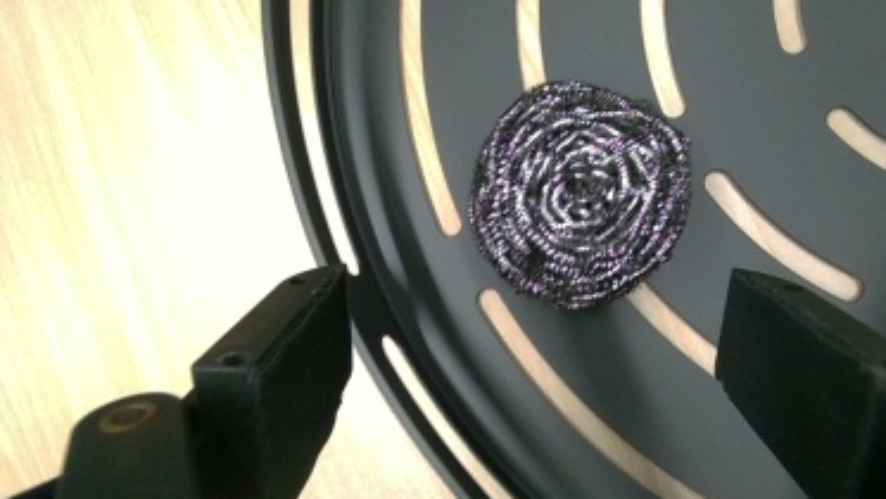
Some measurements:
Prompt: Can the hand, opened 10 cm, get around the steel-wool scouring ball? (yes/no)
Response: yes

Prompt: Is the dark slotted tray or the steel-wool scouring ball the nearer one?
Response: steel-wool scouring ball

